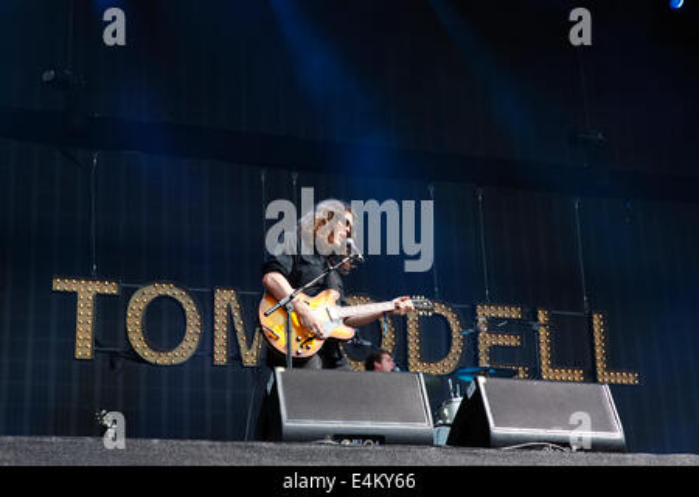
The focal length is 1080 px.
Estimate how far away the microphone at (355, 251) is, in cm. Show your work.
Opposite edges: (347, 237), (362, 262)
Real size across the view ≈ 12.1 cm
Size in the image = √((362 − 347)² + (262 − 237)²) = 29 px
Depth = focal length × real size / size in the image = 1080 × 12.1 / 29 = 450.6 cm
